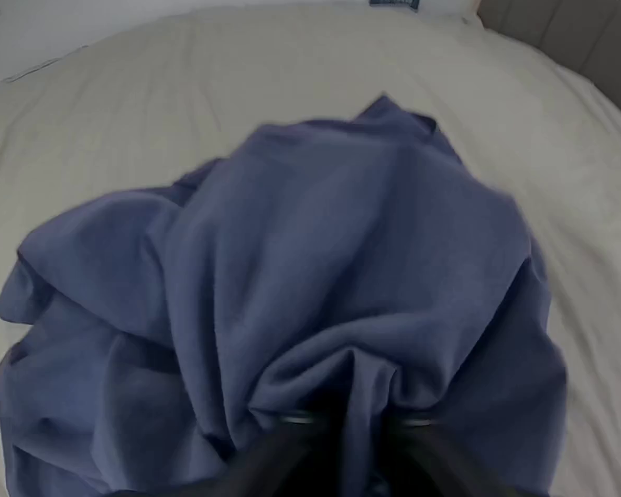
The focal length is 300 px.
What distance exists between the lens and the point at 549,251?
0.18m

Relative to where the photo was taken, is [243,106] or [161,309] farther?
[243,106]

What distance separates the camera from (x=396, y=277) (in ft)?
0.32

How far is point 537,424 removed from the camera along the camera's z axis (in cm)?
8.6

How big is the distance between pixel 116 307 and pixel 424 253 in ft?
0.44

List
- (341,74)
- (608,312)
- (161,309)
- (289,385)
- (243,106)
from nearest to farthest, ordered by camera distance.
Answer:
1. (289,385)
2. (161,309)
3. (608,312)
4. (243,106)
5. (341,74)

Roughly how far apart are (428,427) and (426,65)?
432mm

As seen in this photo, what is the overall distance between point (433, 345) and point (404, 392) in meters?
0.02

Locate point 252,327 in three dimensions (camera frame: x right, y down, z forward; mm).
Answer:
(-18, 24, 90)

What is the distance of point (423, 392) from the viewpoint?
0.09 meters

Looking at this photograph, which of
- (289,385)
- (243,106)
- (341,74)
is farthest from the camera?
(341,74)

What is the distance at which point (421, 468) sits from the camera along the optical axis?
56 mm

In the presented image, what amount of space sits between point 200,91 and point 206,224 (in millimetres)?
239

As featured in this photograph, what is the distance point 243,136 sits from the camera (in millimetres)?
226

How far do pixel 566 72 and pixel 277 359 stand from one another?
80.4cm

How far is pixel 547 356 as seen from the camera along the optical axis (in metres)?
0.10

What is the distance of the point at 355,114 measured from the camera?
0.25 m

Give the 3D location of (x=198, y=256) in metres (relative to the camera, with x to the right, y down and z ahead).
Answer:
(-0.040, 0.002, 0.102)

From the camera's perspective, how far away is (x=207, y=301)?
0.329ft

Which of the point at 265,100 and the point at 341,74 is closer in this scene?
the point at 265,100

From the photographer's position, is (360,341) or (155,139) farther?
(155,139)

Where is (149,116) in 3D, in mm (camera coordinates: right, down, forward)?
(-157, -125, 246)

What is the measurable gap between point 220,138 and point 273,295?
17.8cm
